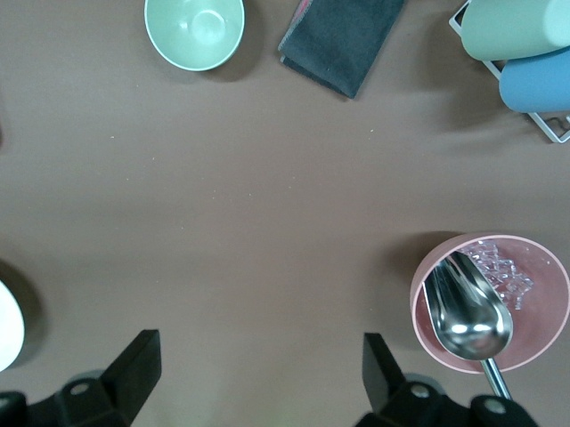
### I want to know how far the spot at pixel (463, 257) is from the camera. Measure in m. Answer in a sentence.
In this image, the depth of the spot at pixel (463, 257) is roughly 0.465 m.

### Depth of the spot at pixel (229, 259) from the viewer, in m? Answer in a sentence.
The camera sees the spot at pixel (229, 259) at a depth of 0.536 m.

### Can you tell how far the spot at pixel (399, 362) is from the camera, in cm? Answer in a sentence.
Relative to the camera, the spot at pixel (399, 362) sits at a depth of 56.8 cm.

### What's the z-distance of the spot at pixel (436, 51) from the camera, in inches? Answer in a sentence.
The spot at pixel (436, 51) lies at roughly 17.7 in from the camera.

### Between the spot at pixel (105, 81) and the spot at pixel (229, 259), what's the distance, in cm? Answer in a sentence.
distance from the spot at pixel (105, 81) to the spot at pixel (229, 259) is roughly 30.9 cm

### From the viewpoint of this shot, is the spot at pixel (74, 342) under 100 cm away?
yes

